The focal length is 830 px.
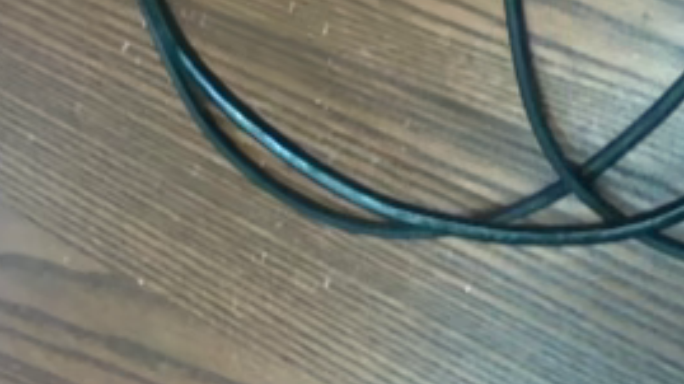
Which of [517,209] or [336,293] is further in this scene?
[336,293]

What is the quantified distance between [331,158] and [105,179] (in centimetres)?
8.5

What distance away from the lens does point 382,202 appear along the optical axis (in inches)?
7.60

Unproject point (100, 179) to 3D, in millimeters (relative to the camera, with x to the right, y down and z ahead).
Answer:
(-74, -4, 278)

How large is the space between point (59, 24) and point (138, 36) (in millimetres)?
34

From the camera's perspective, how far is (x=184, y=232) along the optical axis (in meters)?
0.261

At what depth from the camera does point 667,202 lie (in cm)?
18.2

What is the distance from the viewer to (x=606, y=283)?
0.630ft

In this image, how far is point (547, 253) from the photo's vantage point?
0.200 m

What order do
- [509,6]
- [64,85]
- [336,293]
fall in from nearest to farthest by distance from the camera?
1. [509,6]
2. [336,293]
3. [64,85]

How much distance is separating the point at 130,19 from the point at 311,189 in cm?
8.2

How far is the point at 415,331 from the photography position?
222 millimetres

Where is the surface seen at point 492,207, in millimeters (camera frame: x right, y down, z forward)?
(39, 4, 207)

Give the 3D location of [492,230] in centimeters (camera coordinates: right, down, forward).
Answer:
(3.6, 0.9, 19.1)

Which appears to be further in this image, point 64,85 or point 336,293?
point 64,85

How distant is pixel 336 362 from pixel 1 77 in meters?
0.154

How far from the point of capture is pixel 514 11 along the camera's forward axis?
19.7 cm

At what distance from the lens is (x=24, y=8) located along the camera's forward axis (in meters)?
0.290

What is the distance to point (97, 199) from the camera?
0.917 ft

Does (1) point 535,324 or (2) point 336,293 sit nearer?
(1) point 535,324

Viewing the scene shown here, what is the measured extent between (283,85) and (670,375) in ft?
0.423

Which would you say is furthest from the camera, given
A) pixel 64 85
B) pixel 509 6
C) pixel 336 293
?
pixel 64 85
